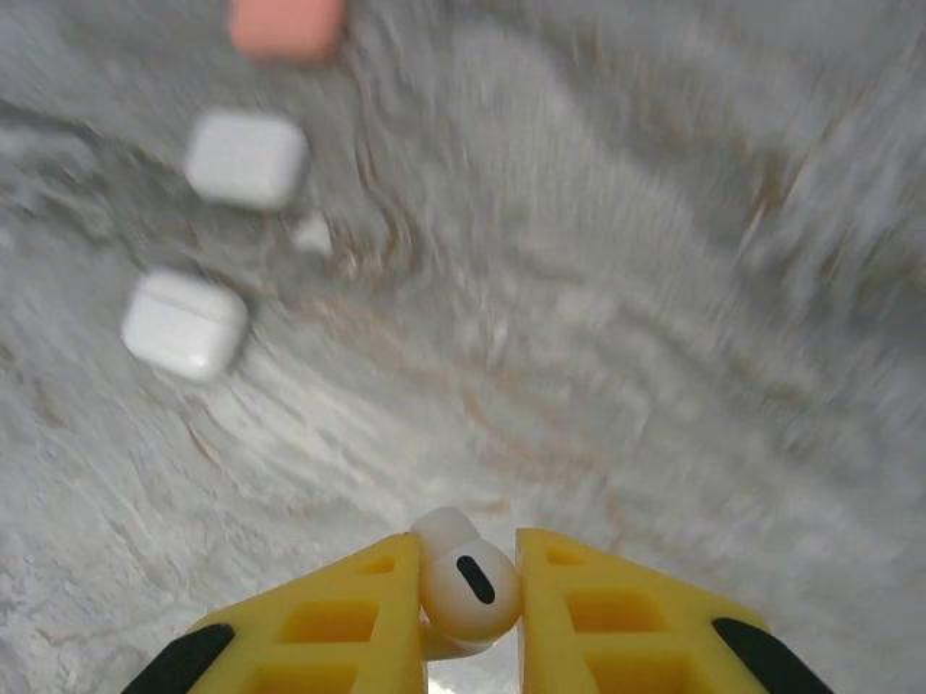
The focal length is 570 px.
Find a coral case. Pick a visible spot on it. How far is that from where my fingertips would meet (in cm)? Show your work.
Where the fingertips would meet: pixel (471, 560), depth ≈ 9.4 cm
Coral case: pixel (287, 22), depth ≈ 27.7 cm
Ahead = object depth - fingertip depth = 27.7 - 9.4 = 18.3 cm
Right of the fingertips ≈ -8.9 cm
Down from the fingertips ≈ -19.6 cm
Total distance = √(ahead² + right² + down²) = √(18.3² + (-8.9)² + (-19.6)²) = 28.3 cm
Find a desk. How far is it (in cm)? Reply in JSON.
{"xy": [608, 289], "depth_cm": 23.0}
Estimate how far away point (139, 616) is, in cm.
25.4
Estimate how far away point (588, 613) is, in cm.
7.2
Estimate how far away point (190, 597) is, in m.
0.250
